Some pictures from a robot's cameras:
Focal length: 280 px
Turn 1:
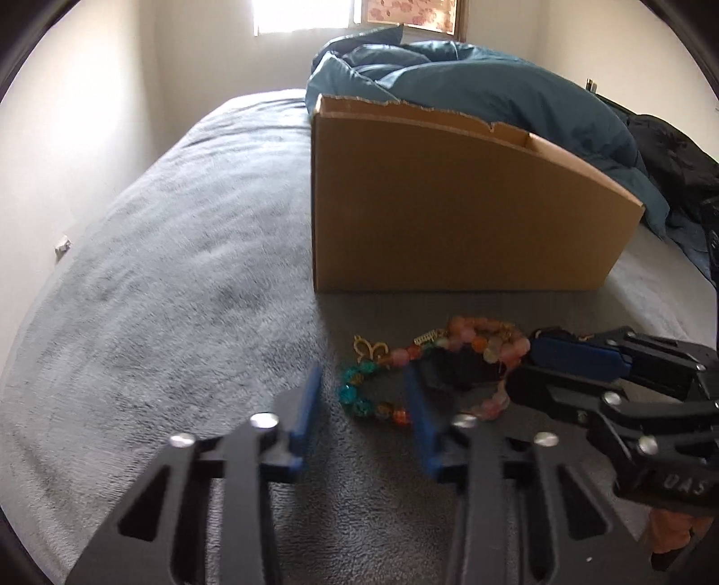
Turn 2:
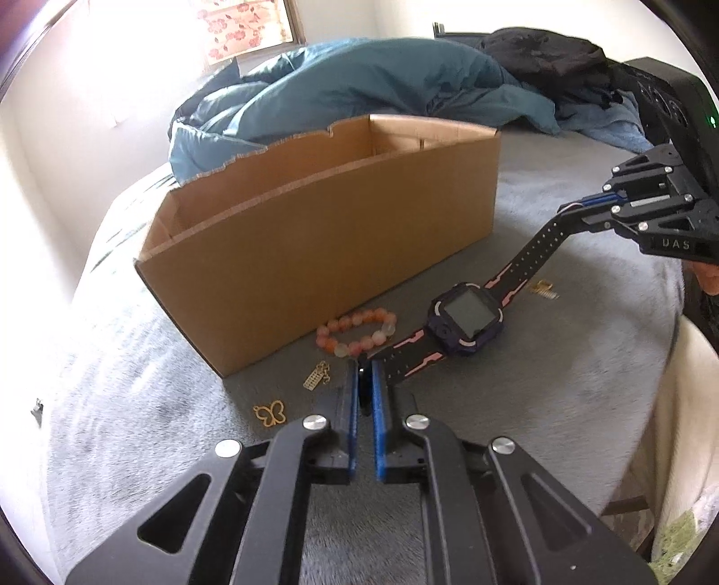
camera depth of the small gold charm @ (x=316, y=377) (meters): 0.176
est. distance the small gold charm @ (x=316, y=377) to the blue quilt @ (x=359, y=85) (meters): 0.561
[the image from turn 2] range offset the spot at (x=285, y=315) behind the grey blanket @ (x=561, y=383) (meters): 0.052
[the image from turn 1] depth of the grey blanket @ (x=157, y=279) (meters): 0.173
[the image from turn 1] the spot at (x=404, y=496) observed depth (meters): 0.092
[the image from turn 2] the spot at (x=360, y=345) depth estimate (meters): 0.188
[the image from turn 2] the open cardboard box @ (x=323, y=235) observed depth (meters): 0.164
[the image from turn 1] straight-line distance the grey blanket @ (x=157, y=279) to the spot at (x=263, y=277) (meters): 0.092
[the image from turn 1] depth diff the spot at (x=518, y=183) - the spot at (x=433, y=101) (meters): -0.287
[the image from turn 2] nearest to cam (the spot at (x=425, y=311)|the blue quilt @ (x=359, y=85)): spot at (x=425, y=311)
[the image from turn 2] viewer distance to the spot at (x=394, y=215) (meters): 0.184
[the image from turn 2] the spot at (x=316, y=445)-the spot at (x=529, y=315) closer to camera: spot at (x=316, y=445)
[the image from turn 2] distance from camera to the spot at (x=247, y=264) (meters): 0.148
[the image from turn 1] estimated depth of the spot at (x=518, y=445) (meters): 0.065
